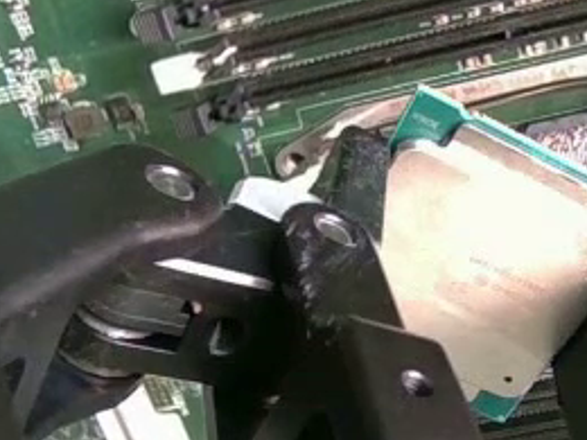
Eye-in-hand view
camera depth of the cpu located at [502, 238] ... 134 mm
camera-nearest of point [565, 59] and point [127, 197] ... point [127, 197]
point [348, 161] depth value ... 138 mm
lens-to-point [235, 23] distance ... 197 mm
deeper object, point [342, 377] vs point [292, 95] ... point [292, 95]
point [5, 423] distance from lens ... 70 mm
